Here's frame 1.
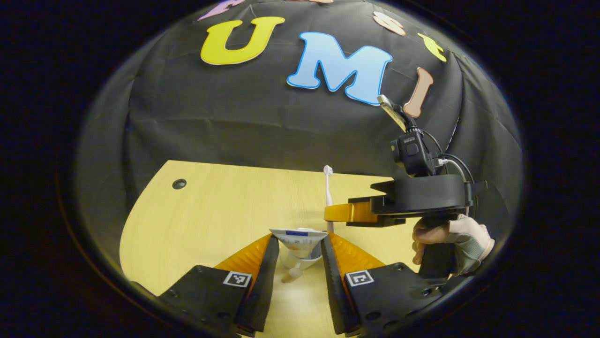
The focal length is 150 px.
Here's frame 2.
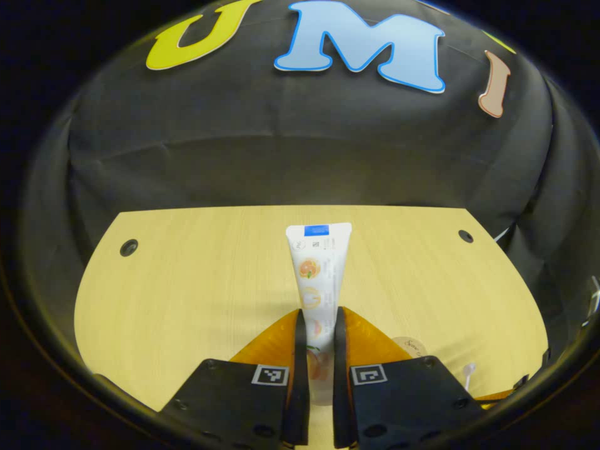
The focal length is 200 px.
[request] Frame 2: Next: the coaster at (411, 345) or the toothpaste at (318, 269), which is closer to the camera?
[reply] the toothpaste
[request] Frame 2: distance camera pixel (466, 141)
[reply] approximately 38.0cm
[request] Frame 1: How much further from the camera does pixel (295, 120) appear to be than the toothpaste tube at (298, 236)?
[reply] approximately 43.9cm
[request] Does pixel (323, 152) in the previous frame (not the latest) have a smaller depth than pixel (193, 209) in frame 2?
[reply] no
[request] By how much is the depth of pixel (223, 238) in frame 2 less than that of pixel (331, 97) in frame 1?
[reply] 11.5cm
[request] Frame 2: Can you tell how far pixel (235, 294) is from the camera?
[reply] approximately 29.4cm
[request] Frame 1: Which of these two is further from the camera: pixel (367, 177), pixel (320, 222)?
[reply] pixel (367, 177)
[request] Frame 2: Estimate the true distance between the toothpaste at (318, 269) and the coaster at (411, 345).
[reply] approximately 26.5cm
